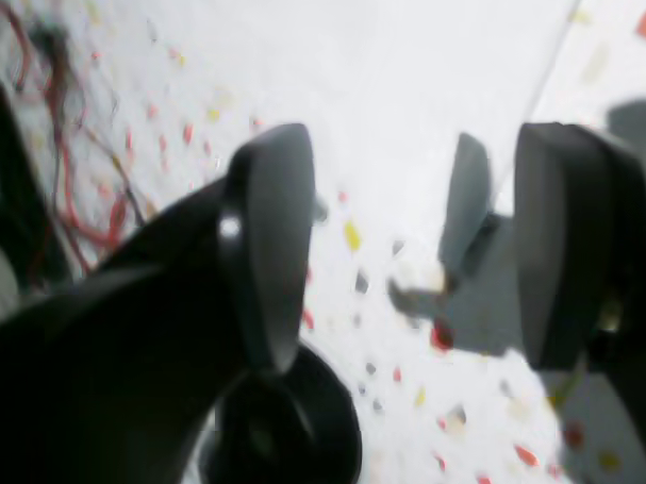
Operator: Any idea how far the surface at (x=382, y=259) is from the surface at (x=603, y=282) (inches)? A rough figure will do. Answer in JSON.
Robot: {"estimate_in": 7}
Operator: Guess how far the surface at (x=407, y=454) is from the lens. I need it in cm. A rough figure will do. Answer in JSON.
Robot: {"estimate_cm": 28}
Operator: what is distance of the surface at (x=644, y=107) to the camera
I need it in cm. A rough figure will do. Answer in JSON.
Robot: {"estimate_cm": 16}
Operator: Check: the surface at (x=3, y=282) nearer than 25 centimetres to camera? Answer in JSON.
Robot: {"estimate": false}
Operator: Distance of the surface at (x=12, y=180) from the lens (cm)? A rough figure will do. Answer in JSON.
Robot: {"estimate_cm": 49}
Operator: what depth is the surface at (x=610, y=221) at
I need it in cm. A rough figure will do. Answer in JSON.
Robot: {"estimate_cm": 8}
